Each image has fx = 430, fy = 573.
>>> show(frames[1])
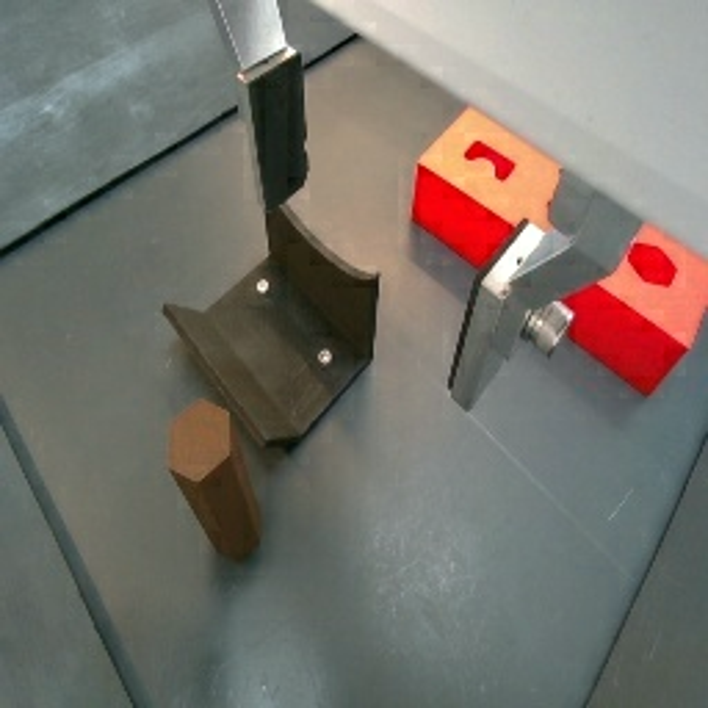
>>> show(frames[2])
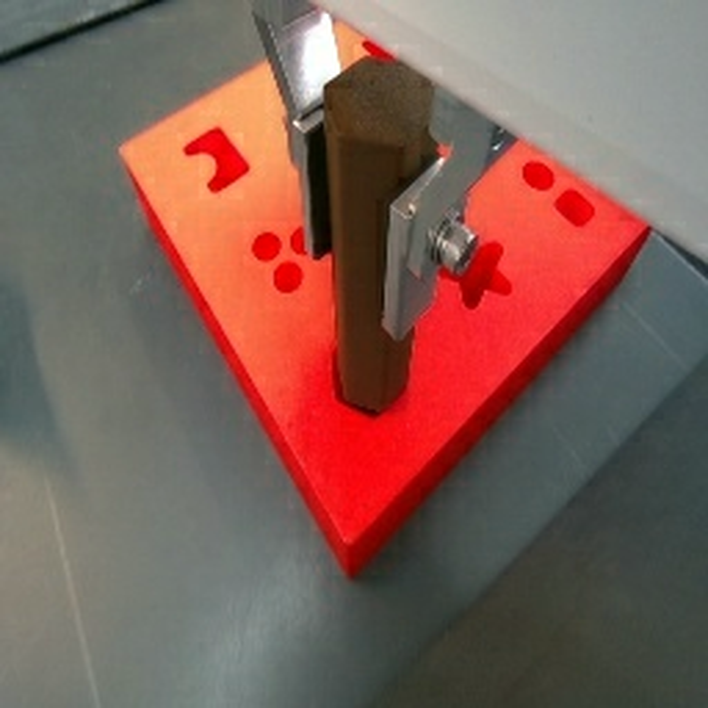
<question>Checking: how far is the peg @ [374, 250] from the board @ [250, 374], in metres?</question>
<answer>0.085 metres</answer>
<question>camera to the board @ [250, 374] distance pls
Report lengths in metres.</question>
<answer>0.195 metres</answer>
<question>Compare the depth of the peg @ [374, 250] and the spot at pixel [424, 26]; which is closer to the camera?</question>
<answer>the spot at pixel [424, 26]</answer>
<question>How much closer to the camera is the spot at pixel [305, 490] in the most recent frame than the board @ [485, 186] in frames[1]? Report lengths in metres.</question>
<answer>0.161 metres</answer>
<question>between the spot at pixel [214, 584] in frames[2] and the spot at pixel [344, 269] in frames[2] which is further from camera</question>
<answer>the spot at pixel [214, 584] in frames[2]</answer>
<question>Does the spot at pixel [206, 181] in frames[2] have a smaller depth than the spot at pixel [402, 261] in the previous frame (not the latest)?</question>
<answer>yes</answer>
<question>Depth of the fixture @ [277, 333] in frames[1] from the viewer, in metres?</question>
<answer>0.345 metres</answer>
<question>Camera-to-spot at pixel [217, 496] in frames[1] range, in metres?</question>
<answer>0.210 metres</answer>
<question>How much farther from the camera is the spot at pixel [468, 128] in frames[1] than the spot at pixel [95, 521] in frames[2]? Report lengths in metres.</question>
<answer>0.178 metres</answer>
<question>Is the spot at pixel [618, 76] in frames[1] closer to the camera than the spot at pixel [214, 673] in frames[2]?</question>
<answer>yes</answer>
